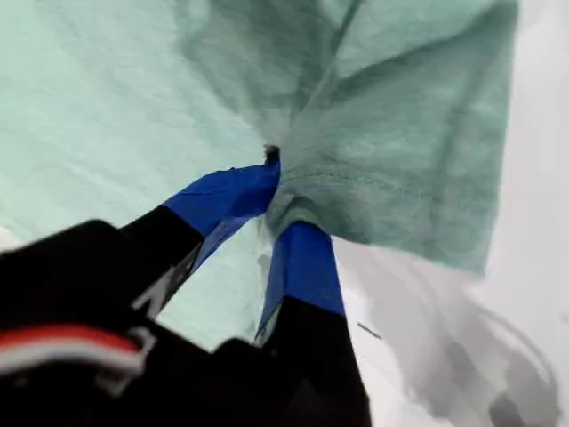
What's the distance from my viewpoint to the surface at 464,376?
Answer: About 285 mm.
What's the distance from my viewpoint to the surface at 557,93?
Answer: About 192 mm.
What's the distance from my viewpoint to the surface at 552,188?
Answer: About 213 mm.
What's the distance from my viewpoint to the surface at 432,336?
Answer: About 278 mm.
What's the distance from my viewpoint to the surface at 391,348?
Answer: About 292 mm.
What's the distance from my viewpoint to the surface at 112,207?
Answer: About 320 mm.
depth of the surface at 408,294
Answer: Depth: 268 mm.
